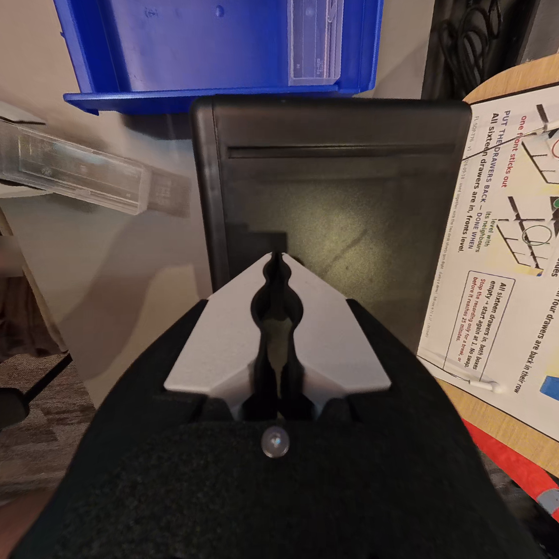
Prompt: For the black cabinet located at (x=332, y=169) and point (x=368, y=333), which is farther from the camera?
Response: The black cabinet located at (x=332, y=169).

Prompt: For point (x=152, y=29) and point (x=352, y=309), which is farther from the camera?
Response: Point (x=152, y=29).

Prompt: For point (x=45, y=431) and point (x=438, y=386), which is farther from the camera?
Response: Point (x=45, y=431).

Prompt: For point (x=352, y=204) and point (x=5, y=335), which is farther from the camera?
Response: Point (x=5, y=335).

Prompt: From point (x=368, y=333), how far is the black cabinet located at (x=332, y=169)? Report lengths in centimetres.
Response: 10.1 centimetres.

